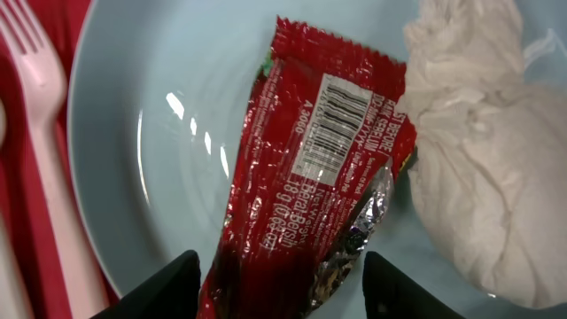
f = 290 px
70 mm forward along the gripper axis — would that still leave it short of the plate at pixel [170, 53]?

No

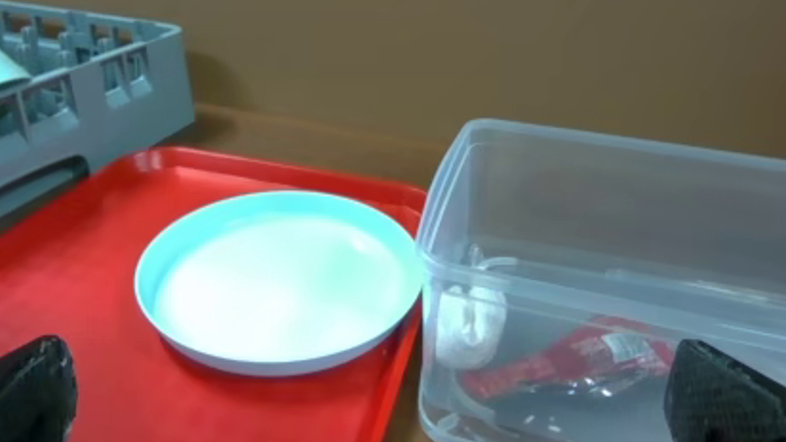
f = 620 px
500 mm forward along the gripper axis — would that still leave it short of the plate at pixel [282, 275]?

No

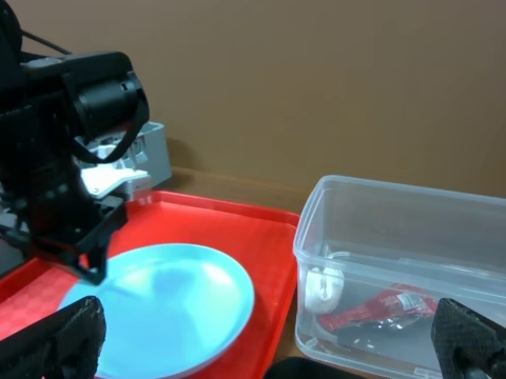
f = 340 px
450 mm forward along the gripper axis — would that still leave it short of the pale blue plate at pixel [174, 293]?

No

